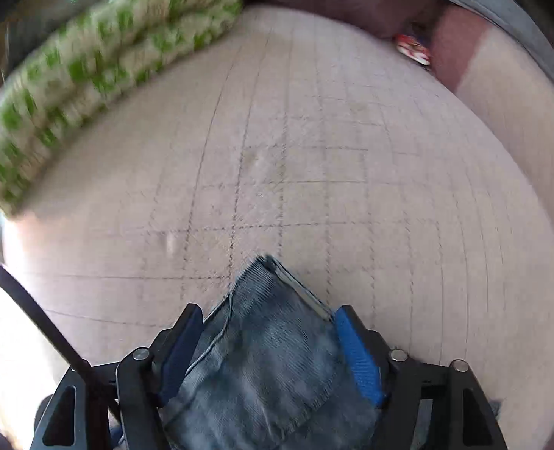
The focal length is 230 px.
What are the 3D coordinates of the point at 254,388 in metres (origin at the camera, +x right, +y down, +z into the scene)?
(-0.012, 0.092, 0.108)

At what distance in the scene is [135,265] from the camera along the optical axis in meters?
0.142

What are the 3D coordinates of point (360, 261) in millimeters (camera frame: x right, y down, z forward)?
(54, 23, 144)

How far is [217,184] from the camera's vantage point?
6.46 inches

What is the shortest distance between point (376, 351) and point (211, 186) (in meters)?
0.146

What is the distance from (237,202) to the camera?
0.521ft

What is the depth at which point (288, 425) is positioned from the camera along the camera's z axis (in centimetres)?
9.5

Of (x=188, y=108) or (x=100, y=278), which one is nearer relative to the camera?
(x=100, y=278)

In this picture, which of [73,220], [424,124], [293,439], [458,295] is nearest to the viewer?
[293,439]

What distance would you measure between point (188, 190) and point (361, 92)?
0.194 metres

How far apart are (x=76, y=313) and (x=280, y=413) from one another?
0.565 ft

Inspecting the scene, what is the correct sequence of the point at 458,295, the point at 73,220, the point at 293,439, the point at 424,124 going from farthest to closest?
the point at 424,124
the point at 73,220
the point at 458,295
the point at 293,439

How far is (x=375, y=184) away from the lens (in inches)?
6.46

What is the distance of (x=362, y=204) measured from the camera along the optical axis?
158 millimetres

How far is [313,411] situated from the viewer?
98 mm

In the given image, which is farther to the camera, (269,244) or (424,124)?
(424,124)

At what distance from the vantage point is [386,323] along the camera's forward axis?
129 millimetres

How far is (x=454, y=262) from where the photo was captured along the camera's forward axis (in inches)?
5.58

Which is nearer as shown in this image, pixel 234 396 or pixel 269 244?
pixel 234 396

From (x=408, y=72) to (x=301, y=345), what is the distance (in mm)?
349

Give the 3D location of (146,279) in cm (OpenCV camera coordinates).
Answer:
(-8.9, 3.6, 13.9)

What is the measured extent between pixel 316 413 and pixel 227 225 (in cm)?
13.1

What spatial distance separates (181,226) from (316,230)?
0.092 meters
